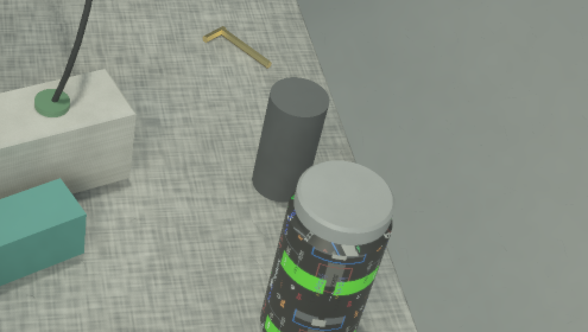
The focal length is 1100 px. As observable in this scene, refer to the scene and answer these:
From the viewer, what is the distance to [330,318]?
2.324ft

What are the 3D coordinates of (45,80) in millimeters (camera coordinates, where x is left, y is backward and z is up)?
(205, -904, 71)

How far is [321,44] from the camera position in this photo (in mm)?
2474

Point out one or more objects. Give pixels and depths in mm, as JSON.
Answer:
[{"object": "cylinder", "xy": [289, 136], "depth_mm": 804}, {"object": "jar", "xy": [327, 260], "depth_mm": 669}]

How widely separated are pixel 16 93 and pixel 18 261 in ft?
0.41

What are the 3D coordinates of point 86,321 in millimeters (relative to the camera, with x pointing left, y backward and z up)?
(140, -739, -106)

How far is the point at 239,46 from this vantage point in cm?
97.4

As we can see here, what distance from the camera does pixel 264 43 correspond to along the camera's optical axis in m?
0.99

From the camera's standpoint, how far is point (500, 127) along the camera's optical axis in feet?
7.79

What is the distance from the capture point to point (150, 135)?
0.88 m

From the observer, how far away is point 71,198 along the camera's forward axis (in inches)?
29.93

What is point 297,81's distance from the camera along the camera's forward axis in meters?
0.82
